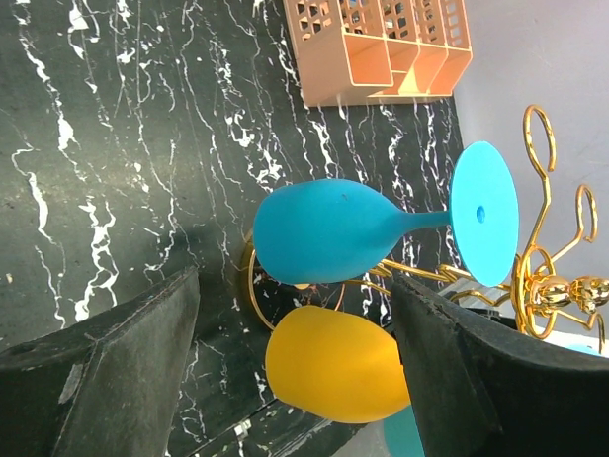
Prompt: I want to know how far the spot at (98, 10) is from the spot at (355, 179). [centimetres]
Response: 37.8 cm.

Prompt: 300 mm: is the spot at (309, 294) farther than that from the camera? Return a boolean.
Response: True

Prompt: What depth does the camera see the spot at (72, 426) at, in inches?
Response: 2.6 in.

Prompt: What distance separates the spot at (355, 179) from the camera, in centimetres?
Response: 58.7 cm.

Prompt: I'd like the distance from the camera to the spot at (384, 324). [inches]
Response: 24.2 in.

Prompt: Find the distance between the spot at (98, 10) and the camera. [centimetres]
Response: 36.6 cm.

